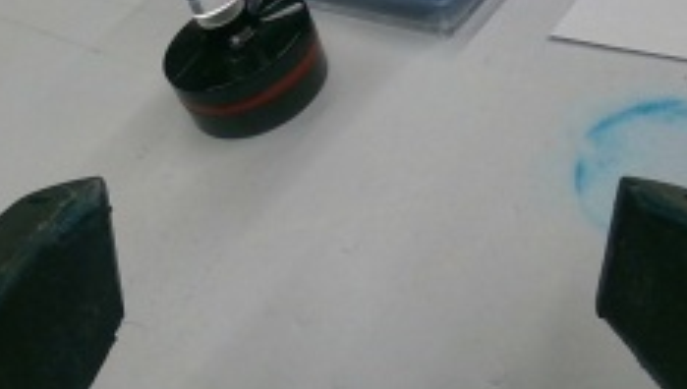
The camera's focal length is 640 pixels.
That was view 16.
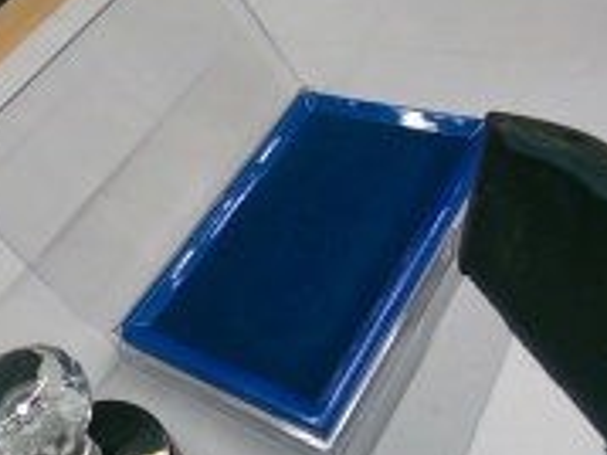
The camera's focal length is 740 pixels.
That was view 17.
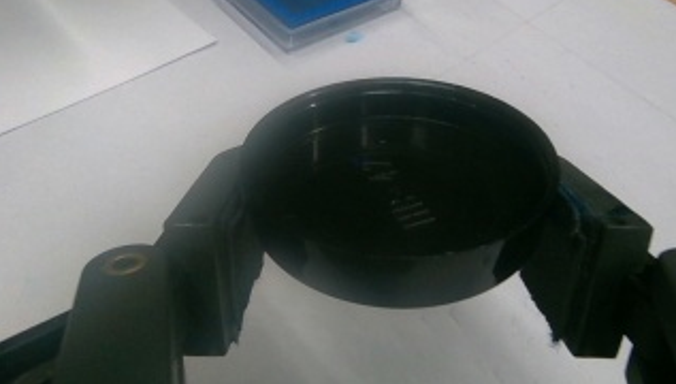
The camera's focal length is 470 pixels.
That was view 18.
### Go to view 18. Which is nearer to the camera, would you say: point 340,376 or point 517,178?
Point 517,178.

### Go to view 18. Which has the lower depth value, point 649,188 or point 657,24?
Point 649,188.

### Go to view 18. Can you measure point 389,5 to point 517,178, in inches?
Approx. 7.8 inches.

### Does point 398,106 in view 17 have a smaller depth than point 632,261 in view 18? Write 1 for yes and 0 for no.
0

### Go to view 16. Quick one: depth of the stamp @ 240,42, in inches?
Approx. 8.2 inches.

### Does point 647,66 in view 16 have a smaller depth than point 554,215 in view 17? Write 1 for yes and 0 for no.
0

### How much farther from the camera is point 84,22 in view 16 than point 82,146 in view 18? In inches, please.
5.6 inches.

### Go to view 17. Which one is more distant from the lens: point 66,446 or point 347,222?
Point 347,222.

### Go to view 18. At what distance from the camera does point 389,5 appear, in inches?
Approx. 10.2 inches.

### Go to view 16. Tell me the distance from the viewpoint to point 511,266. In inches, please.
Approx. 6.1 inches.

